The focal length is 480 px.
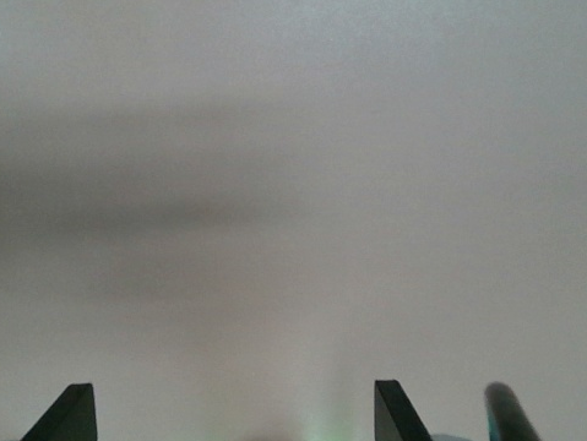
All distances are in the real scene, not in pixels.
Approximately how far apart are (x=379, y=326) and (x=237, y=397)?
0.743ft

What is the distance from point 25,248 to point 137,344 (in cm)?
19.4

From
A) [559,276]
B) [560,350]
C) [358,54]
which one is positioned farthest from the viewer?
[560,350]

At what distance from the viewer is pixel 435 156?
0.558 metres

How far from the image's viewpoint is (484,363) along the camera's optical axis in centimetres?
66.4

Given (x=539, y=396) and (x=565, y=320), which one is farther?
(x=539, y=396)

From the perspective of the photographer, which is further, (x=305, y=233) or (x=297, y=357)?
(x=297, y=357)

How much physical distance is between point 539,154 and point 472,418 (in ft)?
1.274

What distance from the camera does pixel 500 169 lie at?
22.32 inches

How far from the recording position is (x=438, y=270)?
2.002ft

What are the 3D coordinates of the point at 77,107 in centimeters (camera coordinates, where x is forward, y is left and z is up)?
(52.0, 24.4, 12.8)

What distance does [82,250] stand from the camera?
58.4 cm

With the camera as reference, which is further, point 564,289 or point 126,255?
point 564,289

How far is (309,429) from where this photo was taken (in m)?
0.698

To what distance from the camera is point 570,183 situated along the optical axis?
22.67 inches

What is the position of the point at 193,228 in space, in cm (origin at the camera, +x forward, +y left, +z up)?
(57.8, 12.4, -1.0)

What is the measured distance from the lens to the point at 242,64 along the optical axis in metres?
0.513

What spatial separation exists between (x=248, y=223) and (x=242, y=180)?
0.055 meters

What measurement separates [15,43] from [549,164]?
24.34 inches

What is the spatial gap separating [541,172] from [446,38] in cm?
19.5

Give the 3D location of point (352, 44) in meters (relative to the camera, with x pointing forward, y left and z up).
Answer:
(0.511, -0.063, 0.189)

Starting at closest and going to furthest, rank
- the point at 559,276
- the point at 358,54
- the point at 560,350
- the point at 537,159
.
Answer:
1. the point at 358,54
2. the point at 537,159
3. the point at 559,276
4. the point at 560,350

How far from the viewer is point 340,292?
61.7 cm
